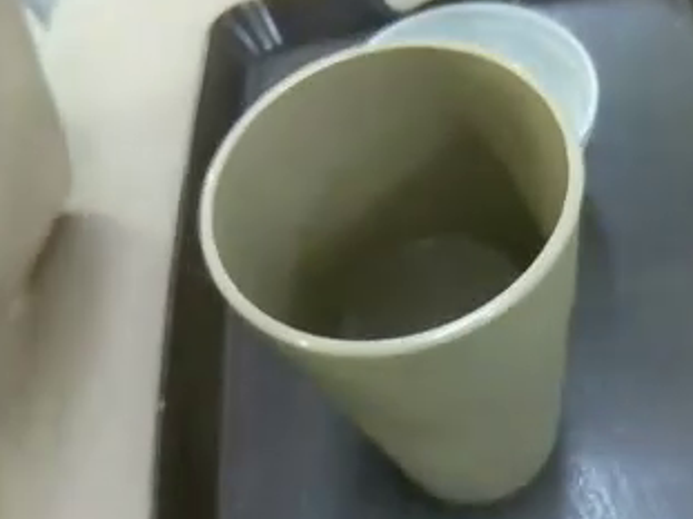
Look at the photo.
Point (x=495, y=201) and point (x=642, y=410): which of them is farther from the lens?
=> point (x=642, y=410)
how far away is point (x=420, y=116) from the camera in this shot
(Unit: cm) Leave out the unit.
=> 21.3
How much is the distance from point (x=420, y=116) to point (x=203, y=513)? (Unit: cm) Leave out the unit.
=> 18.7
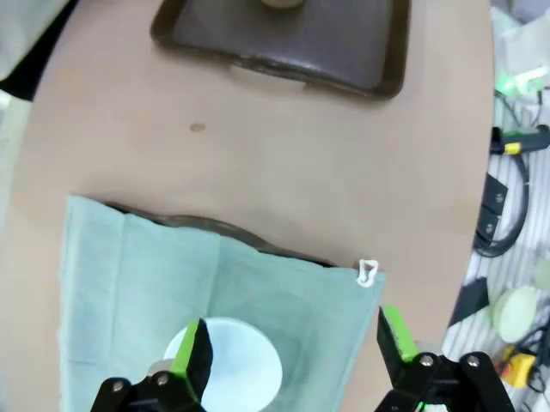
Point (x=515, y=79) and point (x=81, y=51): which of them is farther from the lens?
=> point (x=515, y=79)
how far away is point (x=161, y=166) from the camera in this shot
(Unit: cm) Leave out the unit.
=> 31.4
How much is the distance from point (x=363, y=158) to point (x=515, y=79)? (Unit: cm) Leave out the unit.
=> 48.9
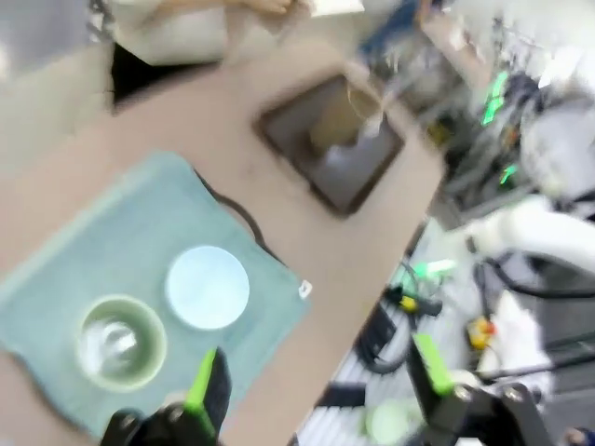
Point (x=565, y=306) and point (x=516, y=259): which of them is farther from the lens?
=> point (x=565, y=306)
how far away is point (x=177, y=350) from the camera in this shot
(Unit: cm) Leave out the unit.
=> 43.1
How much is the distance from point (x=493, y=294) to point (x=565, y=306)? (Unit: cm) Leave out the unit.
=> 245.6
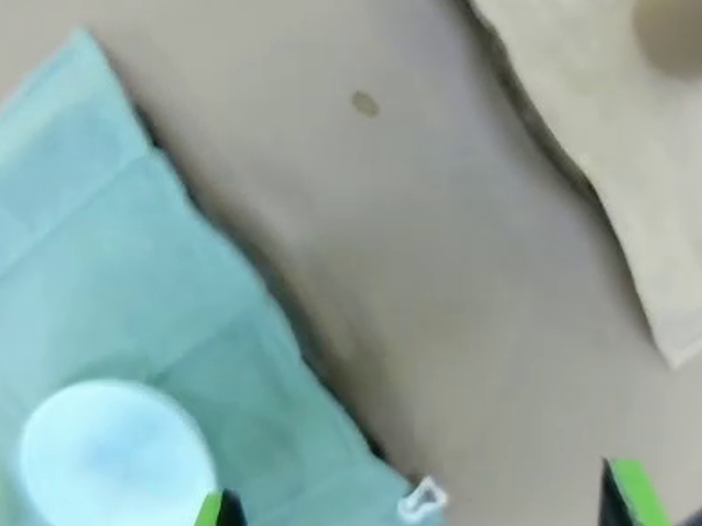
how far away is point (x=176, y=461) from the camera in this shot
(Unit: cm) Leave out the unit.
=> 33.1
How much is the distance from point (x=176, y=461) to point (x=245, y=147)? (Unit: cm) Leave out the unit.
=> 17.4
